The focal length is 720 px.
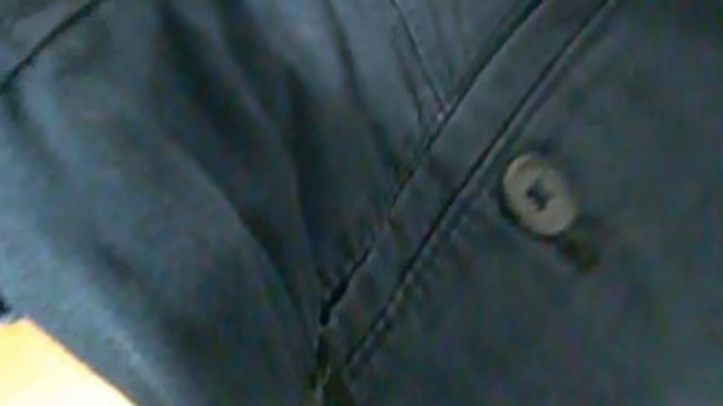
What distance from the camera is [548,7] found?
19.4 cm

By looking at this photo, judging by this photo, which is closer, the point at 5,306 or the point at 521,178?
the point at 5,306

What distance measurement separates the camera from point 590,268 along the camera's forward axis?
0.618 feet

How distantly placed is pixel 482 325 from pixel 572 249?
3.1cm

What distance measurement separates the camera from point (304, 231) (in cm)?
17.4

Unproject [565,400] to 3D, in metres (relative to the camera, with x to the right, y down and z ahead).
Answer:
(0.049, 0.047, 0.182)

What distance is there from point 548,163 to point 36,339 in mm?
132

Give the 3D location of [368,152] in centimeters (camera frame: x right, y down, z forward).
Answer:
(0.1, -1.3, 18.3)

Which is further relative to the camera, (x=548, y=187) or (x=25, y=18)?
(x=548, y=187)

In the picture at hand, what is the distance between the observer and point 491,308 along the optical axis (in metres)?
0.183

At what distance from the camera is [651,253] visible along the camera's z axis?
19.1 cm

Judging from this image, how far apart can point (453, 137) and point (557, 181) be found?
28 millimetres

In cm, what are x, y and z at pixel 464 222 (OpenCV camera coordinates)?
(2.5, 0.5, 18.5)

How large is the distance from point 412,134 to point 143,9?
0.248ft

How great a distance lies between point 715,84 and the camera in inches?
7.77

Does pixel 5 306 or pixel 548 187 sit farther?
pixel 548 187

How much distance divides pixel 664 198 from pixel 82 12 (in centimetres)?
15.5

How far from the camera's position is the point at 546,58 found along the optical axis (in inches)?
7.56

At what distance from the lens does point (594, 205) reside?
0.622 ft

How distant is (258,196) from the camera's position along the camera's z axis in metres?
0.172

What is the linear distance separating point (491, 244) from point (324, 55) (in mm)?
64
